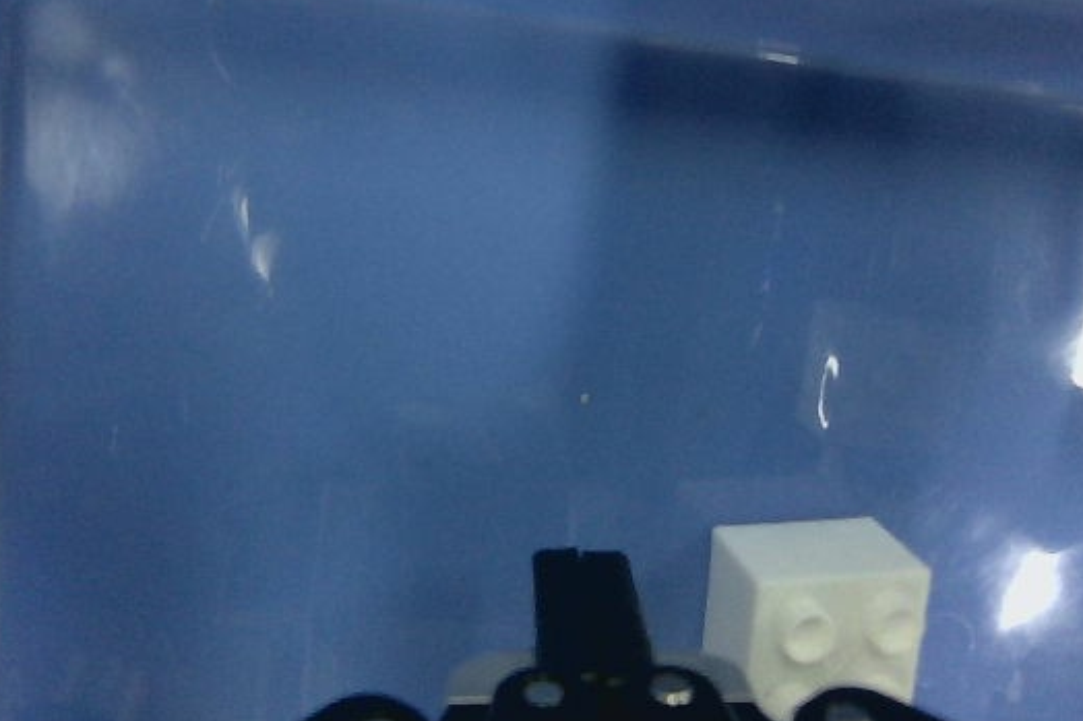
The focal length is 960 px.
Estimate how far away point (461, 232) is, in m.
0.154
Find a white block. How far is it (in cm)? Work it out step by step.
Location: (817, 604)
Edge pixels: (706, 628), (925, 614)
Size in pixels = sqrt((925 - 706)^2 + (628 - 614)^2) = 219 px
Real size ≈ 3.7 cm
Distance from the camera = focal length * real size / size in pixels = 960 * 3.7 / 219 = 16.2 cm
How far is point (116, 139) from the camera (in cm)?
14.1
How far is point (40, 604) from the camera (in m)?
0.155
